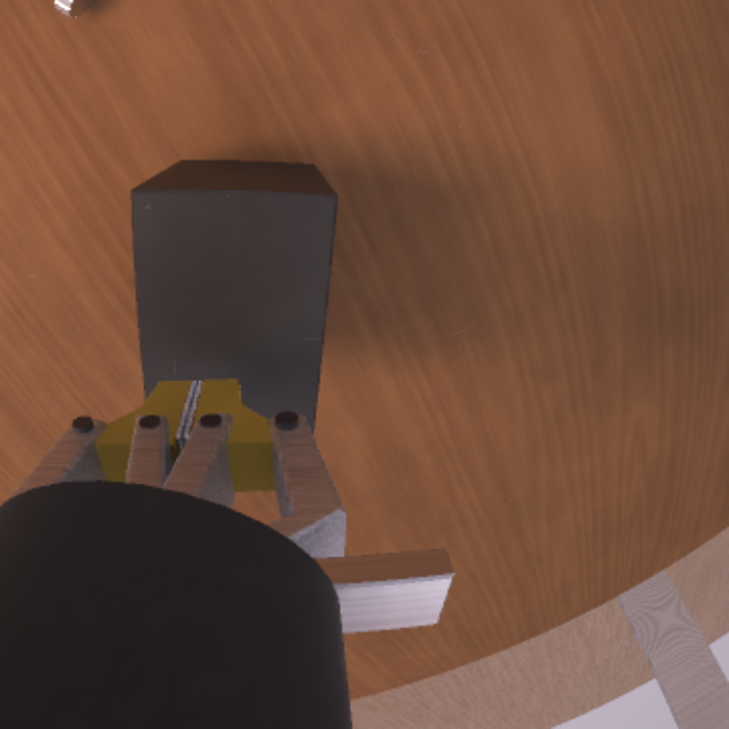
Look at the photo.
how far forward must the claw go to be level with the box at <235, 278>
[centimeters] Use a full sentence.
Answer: The forward distance from the fingertips along the tool axis to the box at <235, 278> is 1.7 centimeters.
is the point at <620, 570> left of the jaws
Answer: No.
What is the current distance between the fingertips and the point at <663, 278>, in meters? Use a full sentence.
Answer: From the fingertips, the distance to the point at <663, 278> comes to 0.239 meters.
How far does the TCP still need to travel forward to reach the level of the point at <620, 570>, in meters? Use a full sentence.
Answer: The point at <620, 570> lies ahead of the gripper tips, along the gripper axis, by 0.103 meters.
